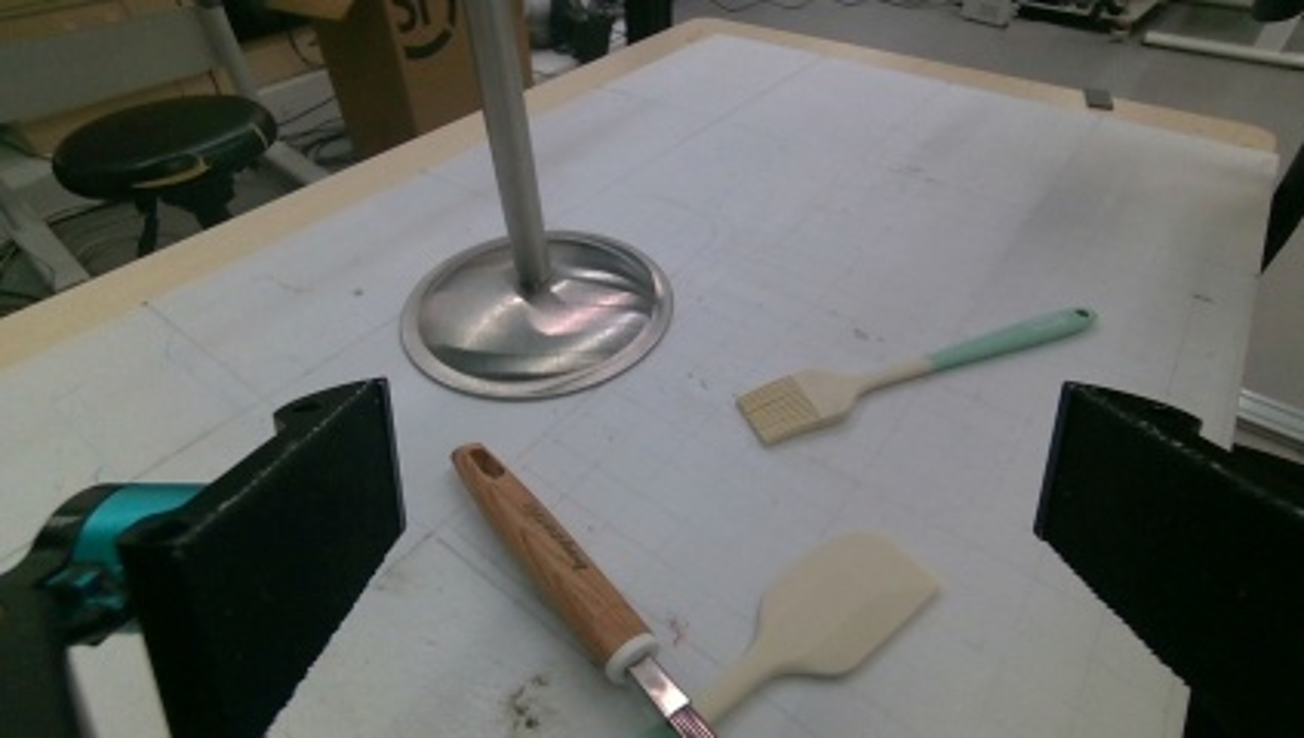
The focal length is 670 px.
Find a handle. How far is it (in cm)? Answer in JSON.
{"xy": [595, 610], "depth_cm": 21.7}
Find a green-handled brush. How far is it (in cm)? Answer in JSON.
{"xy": [804, 401], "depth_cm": 30.9}
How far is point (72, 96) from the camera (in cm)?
151.8
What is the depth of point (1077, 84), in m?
2.143
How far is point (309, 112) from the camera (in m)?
2.154
